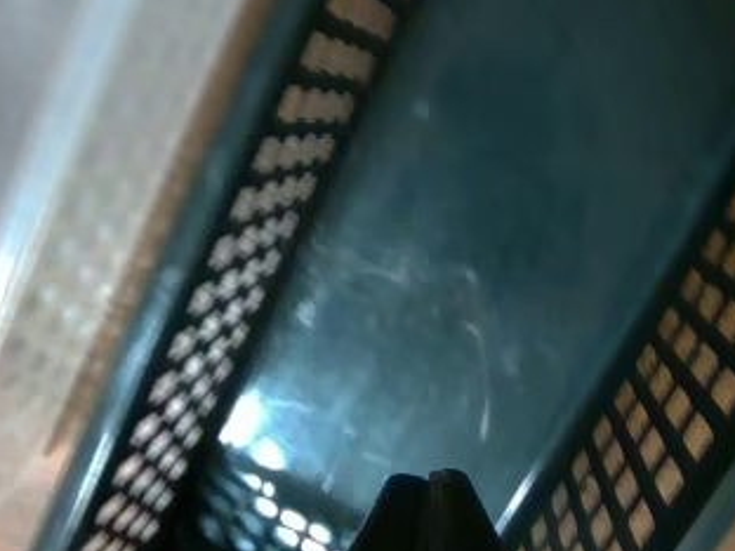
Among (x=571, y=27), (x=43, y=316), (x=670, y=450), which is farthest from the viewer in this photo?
(x=43, y=316)

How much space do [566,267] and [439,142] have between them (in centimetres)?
5.3

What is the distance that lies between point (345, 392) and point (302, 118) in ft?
0.329

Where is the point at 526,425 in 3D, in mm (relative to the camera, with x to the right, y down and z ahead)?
(51, 47, 240)

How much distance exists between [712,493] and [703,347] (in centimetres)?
4.3

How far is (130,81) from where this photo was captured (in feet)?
0.786

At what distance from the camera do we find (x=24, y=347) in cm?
26.6

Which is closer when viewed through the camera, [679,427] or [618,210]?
[679,427]

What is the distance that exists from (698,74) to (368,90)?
0.094 metres

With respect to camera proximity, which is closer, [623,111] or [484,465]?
[623,111]

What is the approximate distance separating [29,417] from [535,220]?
7.22 inches

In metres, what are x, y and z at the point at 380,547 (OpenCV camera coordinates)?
(0.001, 0.027, 0.077)

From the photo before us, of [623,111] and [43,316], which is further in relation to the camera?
[43,316]

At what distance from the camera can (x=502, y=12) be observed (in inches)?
8.35

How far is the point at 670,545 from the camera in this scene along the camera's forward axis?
6.18 inches

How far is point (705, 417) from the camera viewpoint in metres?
0.167

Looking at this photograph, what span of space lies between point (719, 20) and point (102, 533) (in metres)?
0.212

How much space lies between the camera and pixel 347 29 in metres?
0.175

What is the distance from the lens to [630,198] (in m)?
0.219

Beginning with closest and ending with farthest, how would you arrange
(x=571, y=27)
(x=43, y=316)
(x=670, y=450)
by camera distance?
1. (x=670, y=450)
2. (x=571, y=27)
3. (x=43, y=316)

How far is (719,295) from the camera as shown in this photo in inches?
7.34

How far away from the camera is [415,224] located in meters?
0.230

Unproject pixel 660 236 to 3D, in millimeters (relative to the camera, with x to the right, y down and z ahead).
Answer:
(87, -12, 220)
